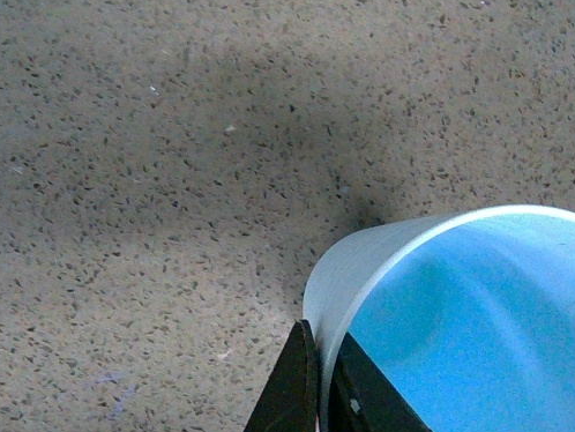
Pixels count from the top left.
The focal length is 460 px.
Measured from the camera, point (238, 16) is 188 mm away.
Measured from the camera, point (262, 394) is 74 mm away.
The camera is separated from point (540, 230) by 102 mm.
